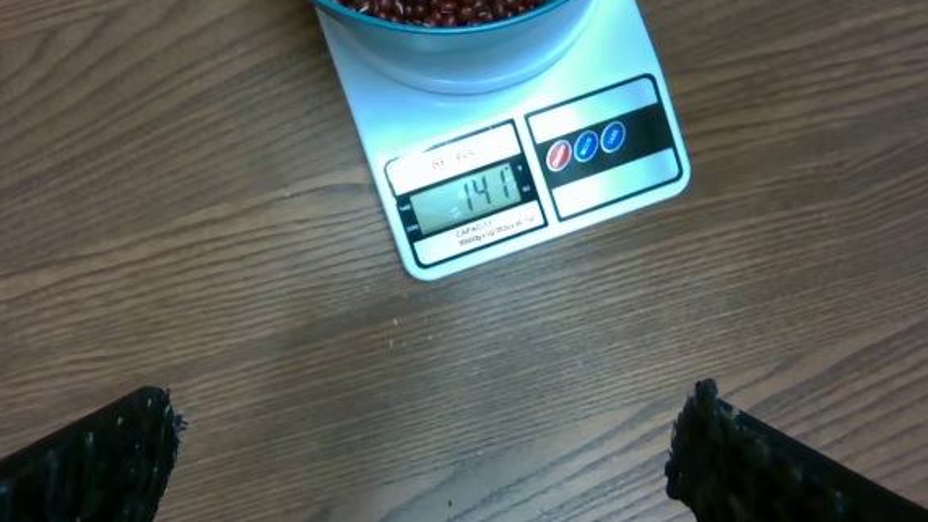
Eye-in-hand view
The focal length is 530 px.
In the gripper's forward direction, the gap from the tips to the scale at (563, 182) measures 176 mm.
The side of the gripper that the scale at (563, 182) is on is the right.
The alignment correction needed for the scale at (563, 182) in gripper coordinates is 64 mm to the right and 21 mm down.
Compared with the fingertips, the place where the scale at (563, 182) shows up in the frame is higher.
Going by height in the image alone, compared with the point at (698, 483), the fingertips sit higher.
